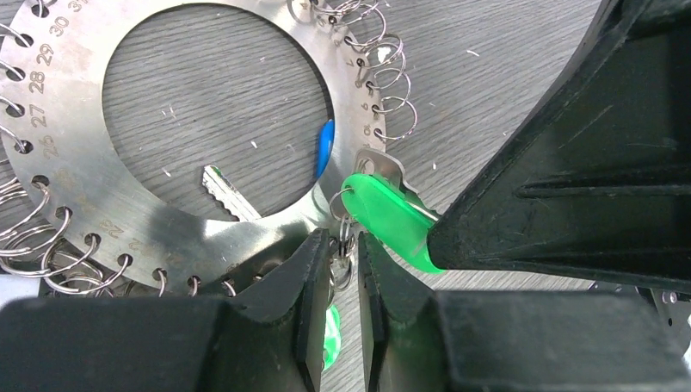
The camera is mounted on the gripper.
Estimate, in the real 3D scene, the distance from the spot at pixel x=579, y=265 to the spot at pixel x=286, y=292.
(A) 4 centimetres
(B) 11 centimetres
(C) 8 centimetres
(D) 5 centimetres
(C)
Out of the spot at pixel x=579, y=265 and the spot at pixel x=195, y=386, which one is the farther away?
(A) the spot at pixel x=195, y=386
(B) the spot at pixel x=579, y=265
(B)
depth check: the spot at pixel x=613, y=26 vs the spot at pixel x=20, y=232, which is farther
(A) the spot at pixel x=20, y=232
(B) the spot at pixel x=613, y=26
(A)
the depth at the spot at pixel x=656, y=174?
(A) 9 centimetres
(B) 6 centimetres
(A)
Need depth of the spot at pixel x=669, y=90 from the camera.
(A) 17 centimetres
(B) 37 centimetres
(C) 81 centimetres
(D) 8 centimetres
(D)
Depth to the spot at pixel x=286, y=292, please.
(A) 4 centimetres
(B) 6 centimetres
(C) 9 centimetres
(C)
